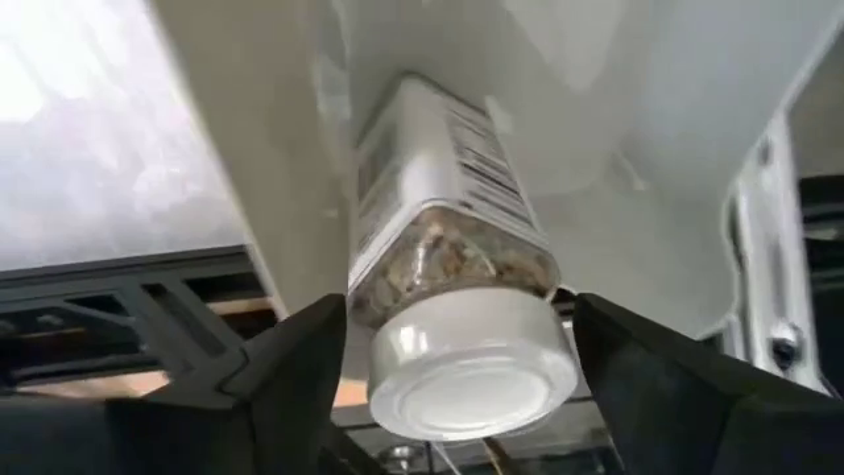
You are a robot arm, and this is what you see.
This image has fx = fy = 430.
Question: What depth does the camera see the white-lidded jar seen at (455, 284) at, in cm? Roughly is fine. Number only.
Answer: 9

